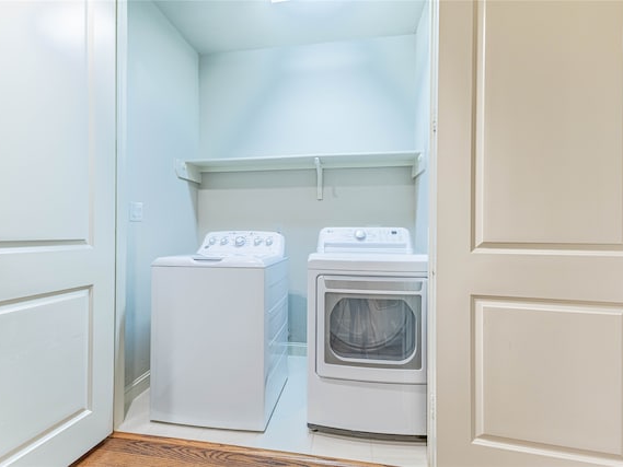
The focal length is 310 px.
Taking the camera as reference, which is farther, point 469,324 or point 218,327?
point 218,327

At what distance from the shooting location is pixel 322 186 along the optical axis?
2.43 m

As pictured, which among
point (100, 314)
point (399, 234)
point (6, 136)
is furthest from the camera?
point (399, 234)

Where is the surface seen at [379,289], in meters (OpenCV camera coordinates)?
(0.32, 0.26, 1.45)

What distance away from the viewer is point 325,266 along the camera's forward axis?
58.1 inches

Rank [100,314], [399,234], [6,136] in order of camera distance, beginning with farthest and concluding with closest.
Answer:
[399,234] → [100,314] → [6,136]

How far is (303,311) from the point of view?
2450mm

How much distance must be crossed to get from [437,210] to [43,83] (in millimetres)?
1512

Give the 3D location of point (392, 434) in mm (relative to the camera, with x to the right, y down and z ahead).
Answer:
(375, 942, 1444)

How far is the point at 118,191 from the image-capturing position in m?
1.46

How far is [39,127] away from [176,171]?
117 cm

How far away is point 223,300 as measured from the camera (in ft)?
4.89

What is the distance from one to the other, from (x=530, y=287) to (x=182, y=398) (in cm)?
161

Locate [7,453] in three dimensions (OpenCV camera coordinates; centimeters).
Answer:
(-101, 73, 97)

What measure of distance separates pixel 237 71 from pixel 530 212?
93.7 inches

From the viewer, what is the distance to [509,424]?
1114 mm

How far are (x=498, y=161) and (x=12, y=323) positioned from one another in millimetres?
1766

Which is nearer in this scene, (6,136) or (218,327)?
(6,136)

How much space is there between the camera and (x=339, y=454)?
4.44 feet

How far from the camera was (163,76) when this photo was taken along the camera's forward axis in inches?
81.4

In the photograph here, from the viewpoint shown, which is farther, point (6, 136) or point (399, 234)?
point (399, 234)

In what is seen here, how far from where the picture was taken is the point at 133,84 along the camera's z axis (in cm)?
176

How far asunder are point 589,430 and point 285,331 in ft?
4.85
